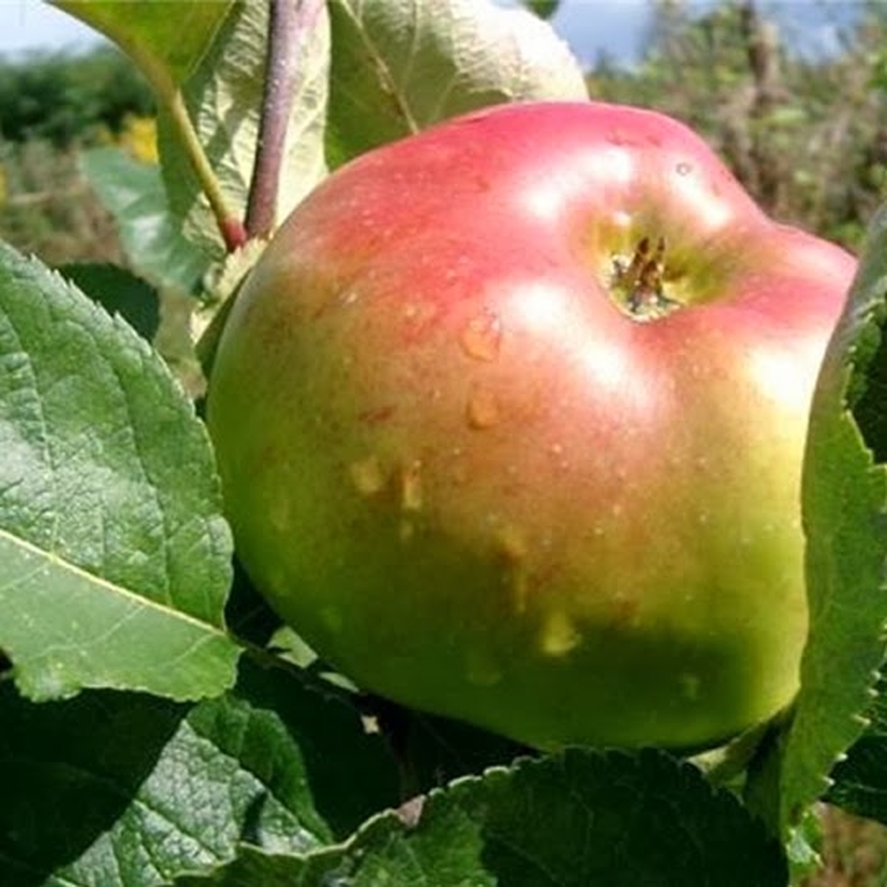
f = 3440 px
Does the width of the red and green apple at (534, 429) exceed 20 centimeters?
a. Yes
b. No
b
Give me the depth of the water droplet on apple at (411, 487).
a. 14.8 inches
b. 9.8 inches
a
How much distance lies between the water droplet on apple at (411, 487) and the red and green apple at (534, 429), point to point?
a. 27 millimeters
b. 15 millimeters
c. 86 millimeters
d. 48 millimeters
b
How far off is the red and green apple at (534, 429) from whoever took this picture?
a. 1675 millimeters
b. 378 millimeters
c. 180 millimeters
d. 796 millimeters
b
